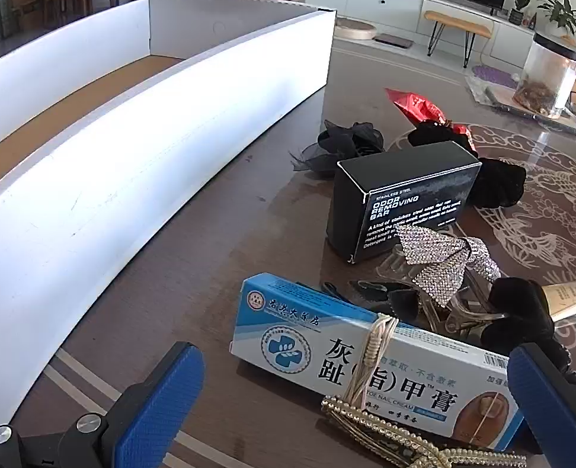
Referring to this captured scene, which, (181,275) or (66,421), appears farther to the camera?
(181,275)

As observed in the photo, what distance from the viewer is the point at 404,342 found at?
0.137 meters

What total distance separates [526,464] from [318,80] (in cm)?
42.1

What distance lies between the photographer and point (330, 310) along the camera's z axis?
15.2 centimetres

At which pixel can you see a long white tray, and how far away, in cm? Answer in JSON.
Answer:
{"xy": [83, 163], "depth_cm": 16.2}

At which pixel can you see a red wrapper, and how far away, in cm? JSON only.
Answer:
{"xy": [415, 106], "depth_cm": 30.7}

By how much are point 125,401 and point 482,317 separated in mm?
159

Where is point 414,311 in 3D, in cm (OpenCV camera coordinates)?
(6.4, 4.0, 17.7)

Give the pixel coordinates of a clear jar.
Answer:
[549, 77]

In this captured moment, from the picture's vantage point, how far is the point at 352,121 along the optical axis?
367 mm

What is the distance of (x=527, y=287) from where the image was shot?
6.33 inches

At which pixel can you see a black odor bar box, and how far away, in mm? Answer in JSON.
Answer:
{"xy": [403, 198], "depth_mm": 205}

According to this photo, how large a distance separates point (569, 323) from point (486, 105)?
36.5cm

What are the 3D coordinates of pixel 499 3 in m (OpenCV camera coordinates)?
(1.522, -1.809, 2.031)

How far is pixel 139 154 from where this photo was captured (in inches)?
7.85

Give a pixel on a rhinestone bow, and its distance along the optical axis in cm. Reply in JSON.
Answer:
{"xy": [445, 263], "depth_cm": 16.6}

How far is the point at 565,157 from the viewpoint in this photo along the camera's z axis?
0.363 meters

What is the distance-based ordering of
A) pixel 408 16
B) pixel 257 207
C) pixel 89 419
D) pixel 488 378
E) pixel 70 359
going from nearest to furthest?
pixel 89 419 < pixel 488 378 < pixel 70 359 < pixel 257 207 < pixel 408 16

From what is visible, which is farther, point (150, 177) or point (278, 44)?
point (278, 44)

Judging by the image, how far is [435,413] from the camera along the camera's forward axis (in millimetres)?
134

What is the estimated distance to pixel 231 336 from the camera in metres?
0.193
